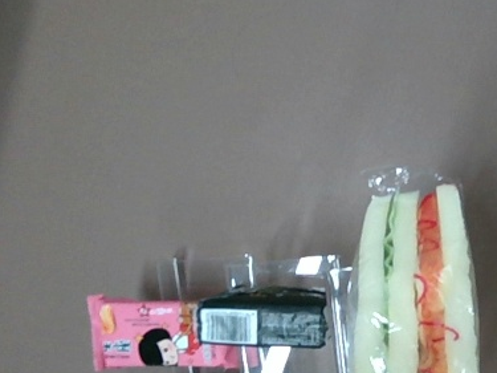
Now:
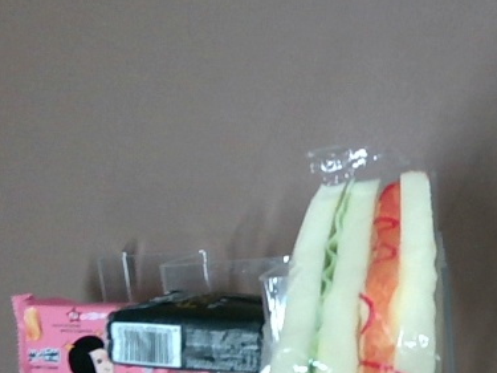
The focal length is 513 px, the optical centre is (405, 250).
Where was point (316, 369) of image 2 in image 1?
[389, 329]
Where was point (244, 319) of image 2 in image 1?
[307, 304]
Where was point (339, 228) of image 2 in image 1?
[393, 228]
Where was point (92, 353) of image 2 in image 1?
[159, 343]
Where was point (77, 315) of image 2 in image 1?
[147, 310]
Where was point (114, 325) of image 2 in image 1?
[203, 311]
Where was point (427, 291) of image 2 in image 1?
[464, 272]
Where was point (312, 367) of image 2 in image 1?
[386, 327]
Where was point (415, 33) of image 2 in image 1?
[427, 67]
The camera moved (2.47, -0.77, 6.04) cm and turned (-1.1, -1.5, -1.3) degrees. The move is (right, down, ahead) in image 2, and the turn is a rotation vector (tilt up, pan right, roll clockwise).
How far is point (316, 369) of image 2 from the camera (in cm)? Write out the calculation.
In image 1: (389, 329)
Lens distortion: small
Corrected for the turn = (389, 329) rotated by (1.1, 1.5, 1.3) degrees = (401, 319)
Disparity in x = 401 - 316 = 85 px
Pixels from centre = 401 - 405 = -4 px
Depth = (focal length * move right - pixels from centre * move ahead) / disparity = (513 * 2.47 - (-4) * 6.04) / 85 = (1267.11 - (-24.16)) / 85 = 1291.27 / 85 = 15.2 cm
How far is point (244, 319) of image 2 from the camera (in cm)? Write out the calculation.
In image 1: (307, 304)
Lens distortion: small
Corrected for the turn = (307, 304) rotated by (1.1, 1.5, 1.3) degrees = (320, 292)
Disparity in x = 320 - 244 = 76 px
Pixels from centre = 320 - 405 = -85 px
Depth = (focal length * move right - pixels from centre * move ahead) / disparity = (513 * 2.47 - (-85) * 6.04) / 76 = (1267.11 - (-513.4)) / 76 = 1780.51 / 76 = 23.4 cm
